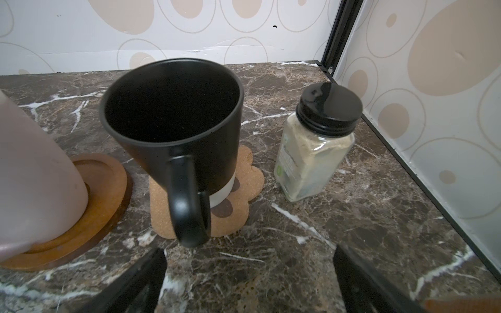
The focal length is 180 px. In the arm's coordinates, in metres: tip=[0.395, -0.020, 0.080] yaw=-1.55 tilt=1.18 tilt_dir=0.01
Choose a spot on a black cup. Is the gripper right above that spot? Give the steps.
Black cup: at (171, 107)
Going straight down, the gripper lands at: (246, 278)
Error right in the picture ≈ -0.069 m
Error up in the picture ≈ 0.106 m
Picture right, in the arm's axes = (cos(yaw), sin(yaw)) = (cos(-1.55), sin(-1.55)) = (0.021, -1.000)
Picture up, in the arm's axes = (-sin(yaw), cos(yaw)) = (1.000, 0.021)
Move = error right * picture right + error up * picture up = -0.069 * (0.021, -1.000) + 0.106 * (1.000, 0.021) = (0.105, 0.071) m
New position = tip + move = (0.395, -0.020) + (0.105, 0.071) = (0.500, 0.051) m
Length of the move = sqrt(0.105^2 + 0.071^2) = 0.127 m
Lined up (within 0.02 m)? 0.127 >= 0.02, so no
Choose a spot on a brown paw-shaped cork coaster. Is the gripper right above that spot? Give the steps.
Brown paw-shaped cork coaster: at (230, 212)
Going straight down, the gripper lands at: (246, 278)
Error right in the picture ≈ -0.017 m
Error up in the picture ≈ 0.050 m
Picture right, in the arm's axes = (cos(yaw), sin(yaw)) = (cos(-1.55), sin(-1.55)) = (0.021, -1.000)
Picture up, in the arm's axes = (-sin(yaw), cos(yaw)) = (1.000, 0.021)
Move = error right * picture right + error up * picture up = -0.017 * (0.021, -1.000) + 0.050 * (1.000, 0.021) = (0.050, 0.018) m
New position = tip + move = (0.395, -0.020) + (0.050, 0.018) = (0.445, -0.002) m
Length of the move = sqrt(0.050^2 + 0.018^2) = 0.053 m
Lined up (within 0.02 m)? 0.053 >= 0.02, so no
